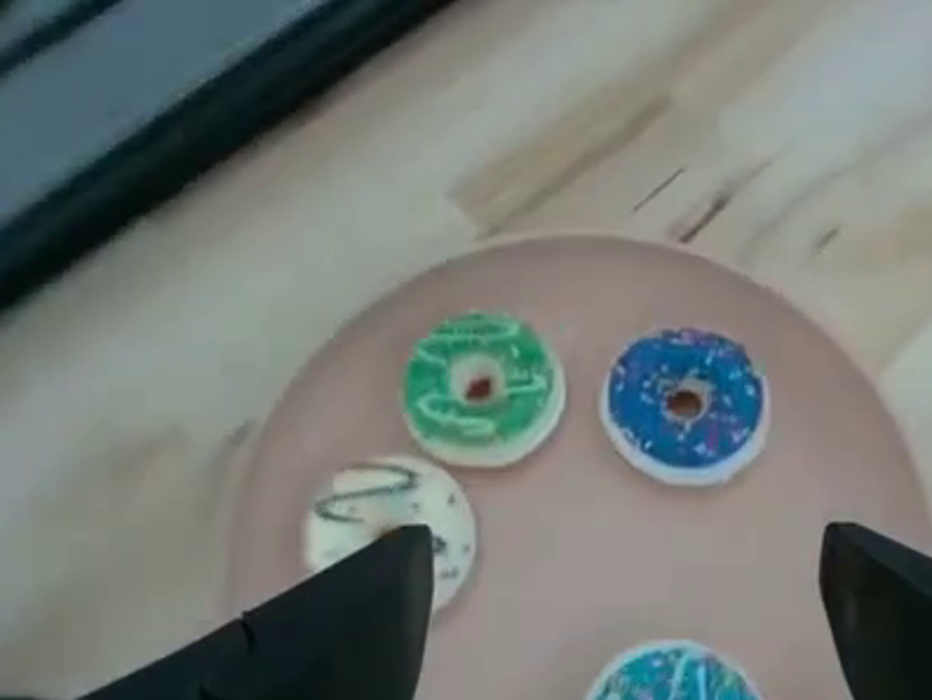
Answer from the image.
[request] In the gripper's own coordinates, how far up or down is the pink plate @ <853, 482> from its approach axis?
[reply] Down 0.031m.
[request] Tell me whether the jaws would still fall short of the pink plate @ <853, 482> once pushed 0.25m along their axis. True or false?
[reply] False.
